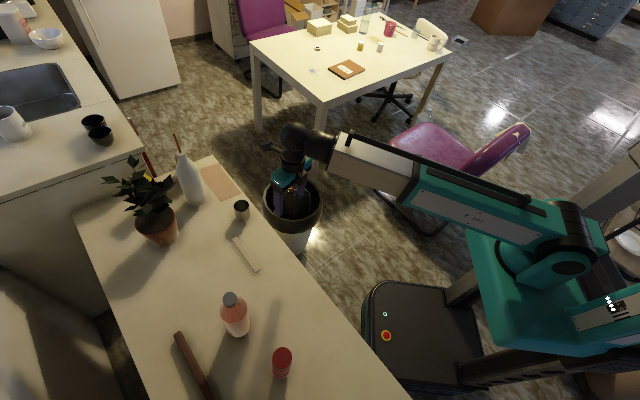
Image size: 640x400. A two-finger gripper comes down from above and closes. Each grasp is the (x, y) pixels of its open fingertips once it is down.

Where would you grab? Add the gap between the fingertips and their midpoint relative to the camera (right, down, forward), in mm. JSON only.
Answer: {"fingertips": [[268, 358], [294, 361]], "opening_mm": 64, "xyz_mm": [-92, 385, 697]}

